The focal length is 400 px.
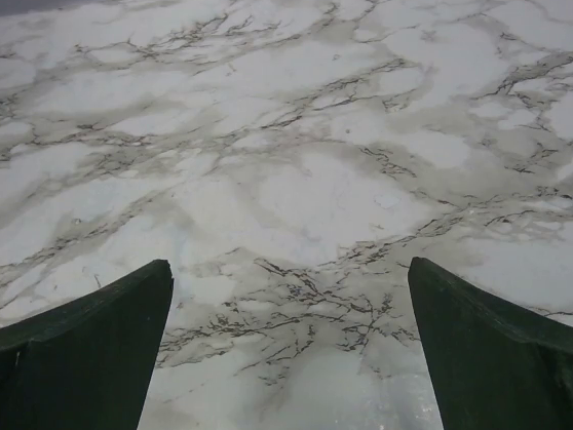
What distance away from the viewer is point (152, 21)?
0.402 metres

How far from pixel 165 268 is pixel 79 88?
28.0 centimetres

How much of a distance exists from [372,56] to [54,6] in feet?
1.174

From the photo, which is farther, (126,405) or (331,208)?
(331,208)

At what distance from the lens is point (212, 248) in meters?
0.244

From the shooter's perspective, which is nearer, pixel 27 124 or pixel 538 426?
pixel 538 426

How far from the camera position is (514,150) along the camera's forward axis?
250mm

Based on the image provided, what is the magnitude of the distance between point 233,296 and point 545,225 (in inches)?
7.07

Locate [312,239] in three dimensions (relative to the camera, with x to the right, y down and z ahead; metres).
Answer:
(0.016, 0.014, 0.237)

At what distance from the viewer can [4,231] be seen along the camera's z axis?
27.7cm

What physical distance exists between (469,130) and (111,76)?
0.981 feet

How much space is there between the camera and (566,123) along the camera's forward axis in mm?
256

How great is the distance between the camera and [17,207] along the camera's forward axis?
287 millimetres

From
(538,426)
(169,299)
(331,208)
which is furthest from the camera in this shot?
(331,208)

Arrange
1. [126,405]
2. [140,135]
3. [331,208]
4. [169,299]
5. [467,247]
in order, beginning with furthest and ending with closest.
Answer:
[140,135], [331,208], [467,247], [169,299], [126,405]

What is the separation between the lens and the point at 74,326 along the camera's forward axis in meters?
0.089

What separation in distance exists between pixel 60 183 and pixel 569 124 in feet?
1.158

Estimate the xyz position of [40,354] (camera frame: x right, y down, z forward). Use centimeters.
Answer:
(-4.6, 2.6, 7.7)

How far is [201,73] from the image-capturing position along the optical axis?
34.2 cm

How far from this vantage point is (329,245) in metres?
0.233

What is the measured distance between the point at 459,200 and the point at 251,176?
133mm

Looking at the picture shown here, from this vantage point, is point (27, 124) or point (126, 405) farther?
point (27, 124)

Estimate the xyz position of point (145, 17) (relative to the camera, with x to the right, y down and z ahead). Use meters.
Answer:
(-0.141, -0.197, 0.406)
